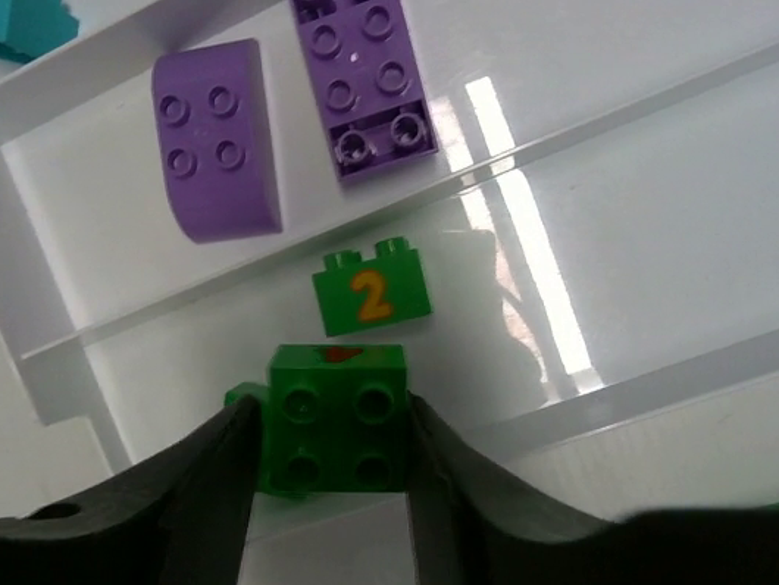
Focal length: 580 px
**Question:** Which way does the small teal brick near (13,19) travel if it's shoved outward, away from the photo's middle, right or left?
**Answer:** Left

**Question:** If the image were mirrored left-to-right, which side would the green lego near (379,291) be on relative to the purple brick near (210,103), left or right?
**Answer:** Left

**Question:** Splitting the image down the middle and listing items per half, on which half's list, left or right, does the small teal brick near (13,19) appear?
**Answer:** Left

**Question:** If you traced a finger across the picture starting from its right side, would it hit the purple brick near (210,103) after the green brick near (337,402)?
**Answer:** Yes

